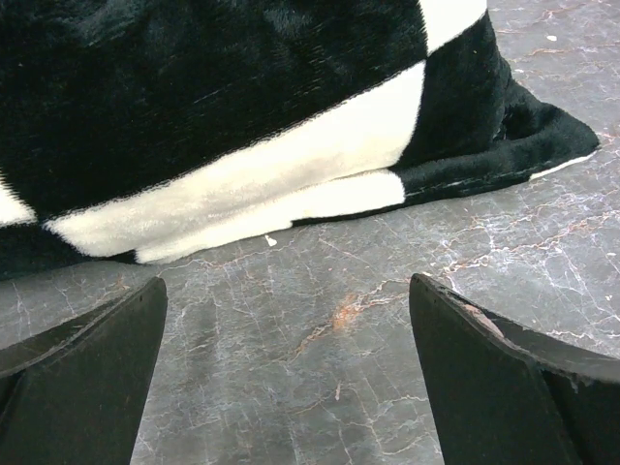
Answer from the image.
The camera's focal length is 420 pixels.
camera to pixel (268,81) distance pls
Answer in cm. 14.6
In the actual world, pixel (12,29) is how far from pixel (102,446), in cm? 10.9
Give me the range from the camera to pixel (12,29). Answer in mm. 106
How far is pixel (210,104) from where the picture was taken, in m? 0.141
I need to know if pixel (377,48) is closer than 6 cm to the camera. No
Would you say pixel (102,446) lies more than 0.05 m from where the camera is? Yes
